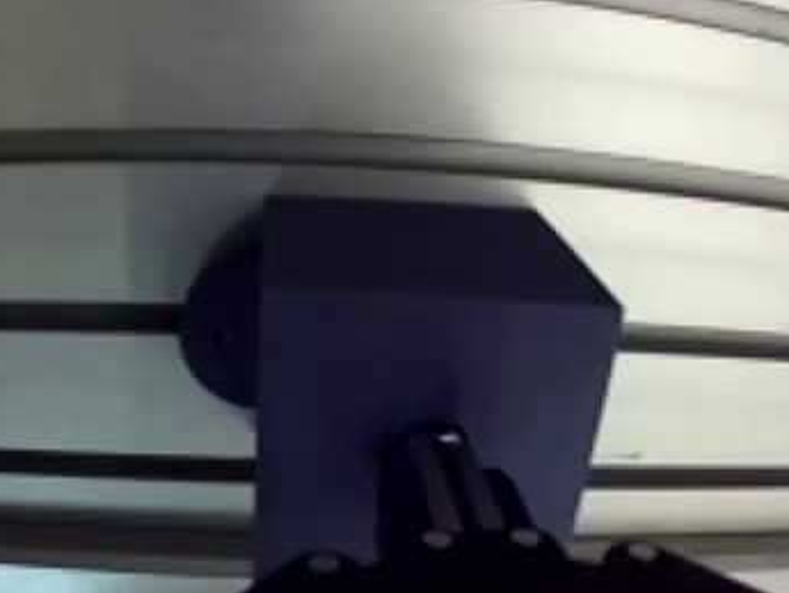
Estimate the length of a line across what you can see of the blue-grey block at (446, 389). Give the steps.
Physical size ≈ 7.3 cm
Edges: (260, 385), (605, 393)
Apparent size = √((605 − 260)² + (393 − 385)²) = 345 px
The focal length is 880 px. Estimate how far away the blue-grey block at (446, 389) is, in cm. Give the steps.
Depth = focal length × physical size / apparent size = 880 × 7.3 / 345 = 18.6 cm
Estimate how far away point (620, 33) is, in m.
0.207
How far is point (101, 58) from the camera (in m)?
0.212
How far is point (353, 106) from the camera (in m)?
0.219
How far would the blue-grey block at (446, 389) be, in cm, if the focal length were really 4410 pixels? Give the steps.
Depth = focal length × physical size / apparent size = 4410 × 7.3 / 345 = 93.3 cm
